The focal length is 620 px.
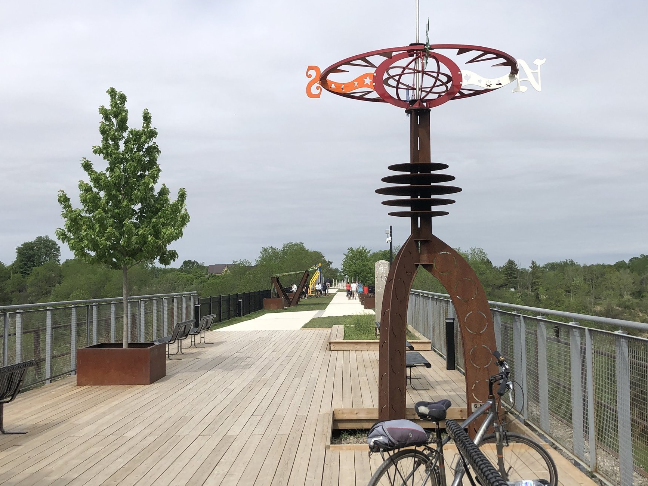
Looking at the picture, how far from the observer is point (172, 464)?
5.43 metres

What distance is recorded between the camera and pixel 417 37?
256 inches

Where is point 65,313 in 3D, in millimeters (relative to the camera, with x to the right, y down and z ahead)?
(-4234, 1171, 10312)

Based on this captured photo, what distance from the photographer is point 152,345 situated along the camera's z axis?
10144 mm

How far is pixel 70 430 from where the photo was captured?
6756 millimetres

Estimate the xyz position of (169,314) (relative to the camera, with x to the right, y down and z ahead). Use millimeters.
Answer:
(-4131, 1924, 16678)

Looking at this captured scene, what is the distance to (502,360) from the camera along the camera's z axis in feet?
13.9

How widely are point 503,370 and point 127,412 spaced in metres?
5.18

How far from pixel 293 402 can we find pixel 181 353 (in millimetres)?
6261

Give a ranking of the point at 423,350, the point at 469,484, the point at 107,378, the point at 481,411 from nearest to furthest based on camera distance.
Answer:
1. the point at 481,411
2. the point at 469,484
3. the point at 107,378
4. the point at 423,350

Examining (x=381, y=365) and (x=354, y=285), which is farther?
(x=354, y=285)

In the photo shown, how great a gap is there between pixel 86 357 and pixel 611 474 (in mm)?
7694

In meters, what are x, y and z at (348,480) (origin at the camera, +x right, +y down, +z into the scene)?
(0.20, 1.91, 4.96)

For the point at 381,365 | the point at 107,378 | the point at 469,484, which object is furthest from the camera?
the point at 107,378

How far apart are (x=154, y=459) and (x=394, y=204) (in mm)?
3345

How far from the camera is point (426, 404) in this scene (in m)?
3.83

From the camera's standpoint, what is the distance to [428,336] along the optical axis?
14.8 metres

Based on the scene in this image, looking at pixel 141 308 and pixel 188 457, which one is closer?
pixel 188 457

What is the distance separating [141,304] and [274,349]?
3115 millimetres

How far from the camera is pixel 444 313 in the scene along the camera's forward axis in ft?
39.8

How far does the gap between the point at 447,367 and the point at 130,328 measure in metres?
7.39

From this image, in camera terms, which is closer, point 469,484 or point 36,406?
point 469,484

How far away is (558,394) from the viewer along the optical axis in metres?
5.63
